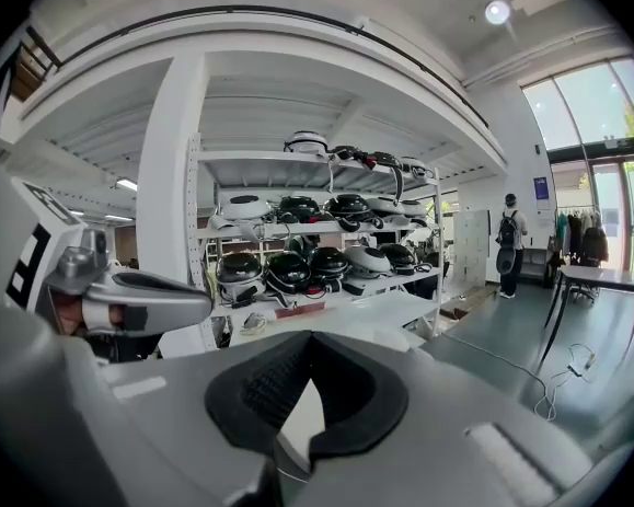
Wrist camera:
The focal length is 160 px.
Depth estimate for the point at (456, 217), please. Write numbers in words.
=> Three hundred thirty-one centimetres.
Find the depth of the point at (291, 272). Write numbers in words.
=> One hundred two centimetres.
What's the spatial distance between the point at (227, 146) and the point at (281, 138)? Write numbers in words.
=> Eighty-two centimetres.
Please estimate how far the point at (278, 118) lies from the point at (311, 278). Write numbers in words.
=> One hundred ninety-three centimetres.
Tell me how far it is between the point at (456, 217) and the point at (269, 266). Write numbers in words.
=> Four hundred forty-six centimetres.
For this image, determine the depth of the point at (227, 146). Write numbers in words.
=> One hundred ninety-seven centimetres.
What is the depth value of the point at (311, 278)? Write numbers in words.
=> One hundred eight centimetres.
